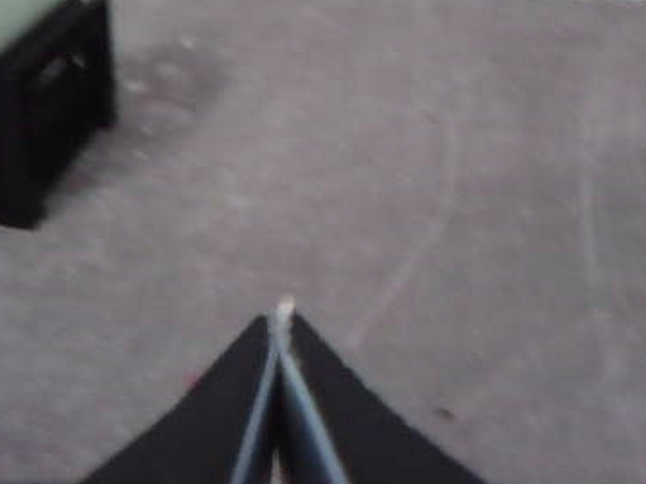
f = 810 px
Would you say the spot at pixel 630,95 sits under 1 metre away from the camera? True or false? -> true
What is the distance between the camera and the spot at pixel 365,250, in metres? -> About 0.380 metres.
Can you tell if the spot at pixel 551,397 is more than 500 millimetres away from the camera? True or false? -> false
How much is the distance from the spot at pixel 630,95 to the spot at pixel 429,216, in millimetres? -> 216 millimetres or so.
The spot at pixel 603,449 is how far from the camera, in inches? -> It's about 11.6 inches away.
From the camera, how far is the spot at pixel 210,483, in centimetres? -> 8.2 centimetres.
